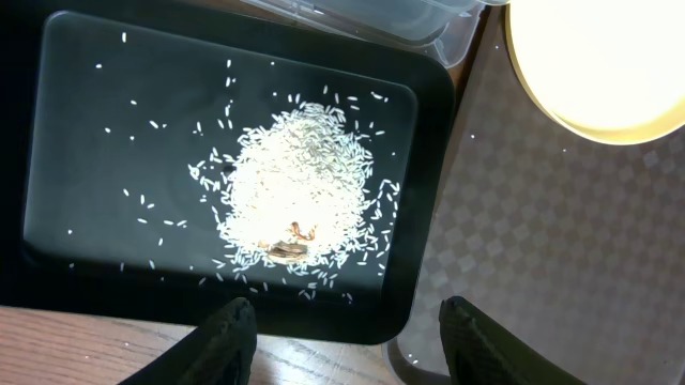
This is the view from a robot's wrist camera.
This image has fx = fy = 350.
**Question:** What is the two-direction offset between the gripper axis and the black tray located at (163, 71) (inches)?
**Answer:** left: 4.6 in; up: 1.8 in

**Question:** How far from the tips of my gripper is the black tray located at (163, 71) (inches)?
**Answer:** 8.2 in

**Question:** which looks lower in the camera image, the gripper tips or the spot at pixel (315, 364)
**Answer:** the spot at pixel (315, 364)

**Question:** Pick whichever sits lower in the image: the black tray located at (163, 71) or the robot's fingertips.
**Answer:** the robot's fingertips

